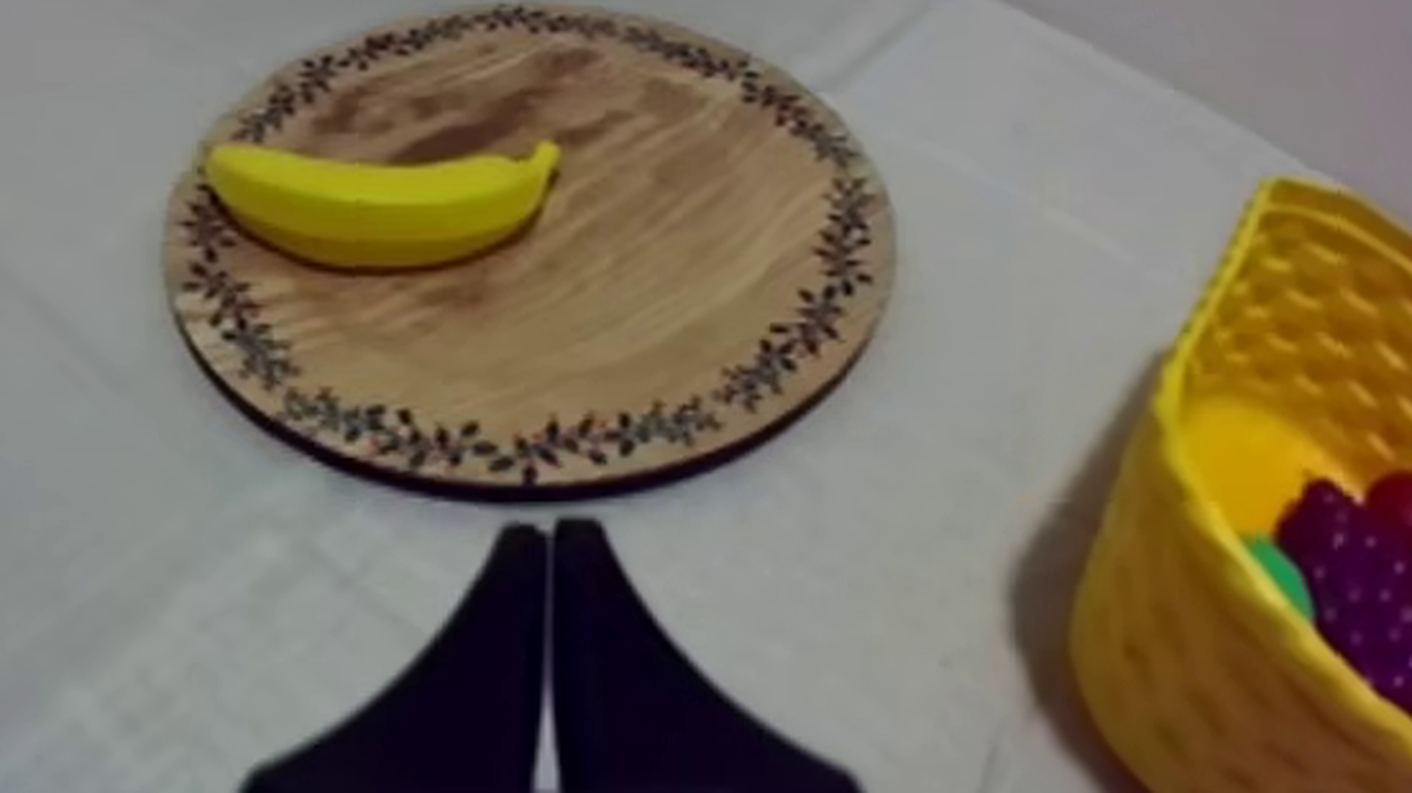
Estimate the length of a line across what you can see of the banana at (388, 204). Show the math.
Physical size ≈ 12.4 cm
Endpoints: (226, 206), (541, 204)
Size in pixels = √((541 − 226)² + (206 − 204)²) = 315 px
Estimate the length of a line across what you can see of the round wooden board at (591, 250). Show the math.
Physical size ≈ 28.8 cm
Endpoints: (164, 250), (891, 250)
Size in pixels = 891 − 164 = 727 px
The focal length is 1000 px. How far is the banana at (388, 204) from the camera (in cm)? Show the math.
Distance = focal length × physical size ÷ size in pixels = 1000 × 12.4 ÷ 315 = 39.4 cm
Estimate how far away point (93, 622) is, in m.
0.268
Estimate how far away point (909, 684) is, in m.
0.270
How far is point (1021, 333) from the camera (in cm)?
37.4
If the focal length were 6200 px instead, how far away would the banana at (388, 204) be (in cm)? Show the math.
Distance = focal length × physical size ÷ size in pixels = 6200 × 12.4 ÷ 315 = 244.1 cm
